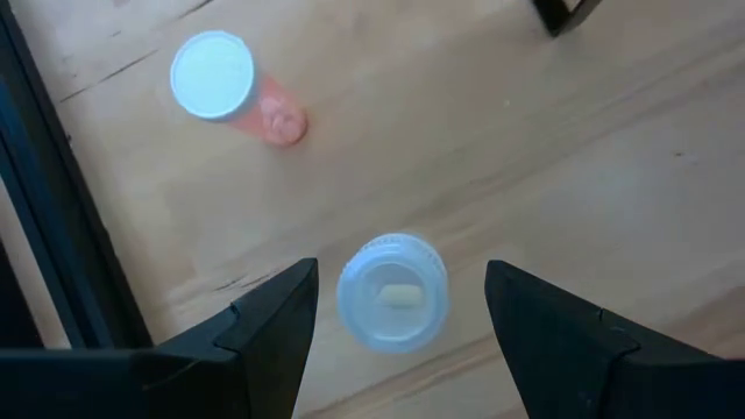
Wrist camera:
the cap at pixel [213, 69] breadth	1.1 inches
the pink medicine bottle depth from viewpoint	4.5 inches
